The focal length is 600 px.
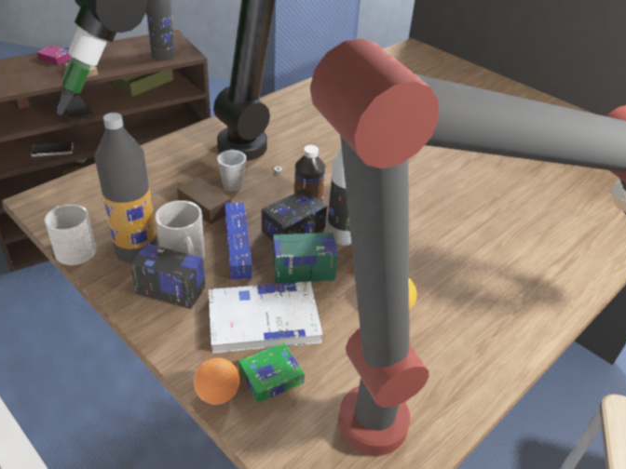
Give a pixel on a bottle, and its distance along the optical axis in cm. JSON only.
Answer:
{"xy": [310, 173], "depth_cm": 131.9}

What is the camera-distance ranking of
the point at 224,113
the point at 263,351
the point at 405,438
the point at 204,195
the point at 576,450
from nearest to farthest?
the point at 405,438, the point at 263,351, the point at 204,195, the point at 224,113, the point at 576,450

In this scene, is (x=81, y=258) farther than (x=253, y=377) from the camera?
Yes

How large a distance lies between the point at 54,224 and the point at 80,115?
104.0 centimetres

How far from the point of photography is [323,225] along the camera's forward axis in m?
1.328

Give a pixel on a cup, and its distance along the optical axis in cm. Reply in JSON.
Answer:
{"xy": [232, 169], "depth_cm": 137.0}

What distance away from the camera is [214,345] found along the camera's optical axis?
3.454 feet

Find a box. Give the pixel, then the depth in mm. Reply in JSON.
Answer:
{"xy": [168, 275], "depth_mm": 1094}

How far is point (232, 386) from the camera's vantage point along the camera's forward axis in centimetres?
95.6

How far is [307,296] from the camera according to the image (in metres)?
1.147

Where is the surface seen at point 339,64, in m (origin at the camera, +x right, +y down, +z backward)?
(0.024, -0.152, -0.541)

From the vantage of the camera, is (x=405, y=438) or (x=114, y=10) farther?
(x=114, y=10)

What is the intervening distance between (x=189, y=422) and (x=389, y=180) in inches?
59.81

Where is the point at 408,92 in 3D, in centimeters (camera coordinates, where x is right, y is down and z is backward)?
(8.0, -11.9, -50.9)

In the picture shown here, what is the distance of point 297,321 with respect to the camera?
1098 mm

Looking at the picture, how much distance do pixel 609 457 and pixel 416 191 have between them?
0.744 m

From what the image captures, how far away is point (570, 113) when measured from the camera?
68.9cm

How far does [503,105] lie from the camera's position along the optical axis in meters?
0.617

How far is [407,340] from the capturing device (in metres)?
0.805

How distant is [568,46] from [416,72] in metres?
0.450
